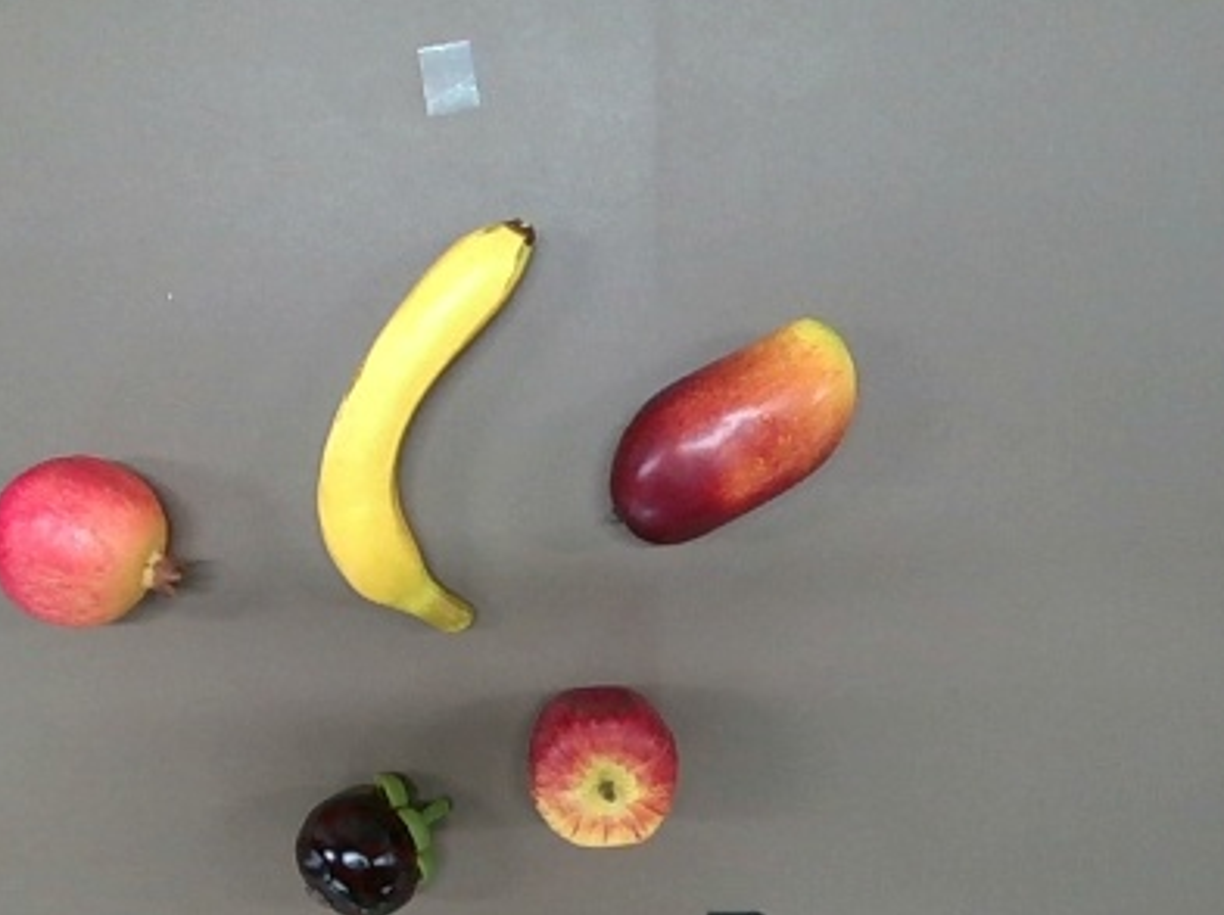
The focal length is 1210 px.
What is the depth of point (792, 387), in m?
0.496
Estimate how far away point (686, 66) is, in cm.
53.4
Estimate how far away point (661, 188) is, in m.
0.543
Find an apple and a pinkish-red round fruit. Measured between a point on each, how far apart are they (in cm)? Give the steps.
Apple: at (599, 748), depth ≈ 52.6 cm
Pinkish-red round fruit: at (82, 524), depth ≈ 52.0 cm
Offset across the image ≈ 24.4 cm
Depth offset = 52.6 - 52.0 = 0.6 cm
Straight-line distance = sqrt(offset across the image^2 + depth offset^2) = sqrt(24.4^2 + 0.6^2) = 24.4 cm
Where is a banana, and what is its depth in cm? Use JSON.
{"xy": [462, 290], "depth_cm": 52.0}
